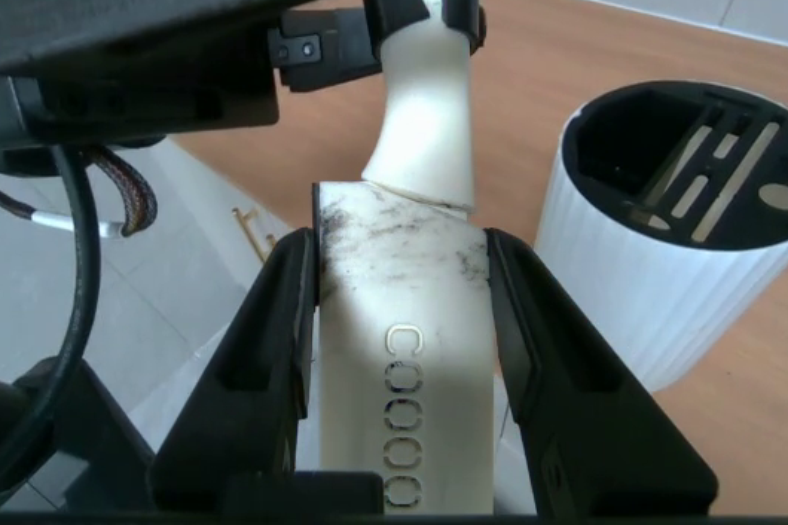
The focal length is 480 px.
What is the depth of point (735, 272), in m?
0.271
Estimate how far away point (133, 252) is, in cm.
107.8
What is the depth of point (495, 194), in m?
0.568
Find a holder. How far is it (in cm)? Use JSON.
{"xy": [696, 244], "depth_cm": 26.2}
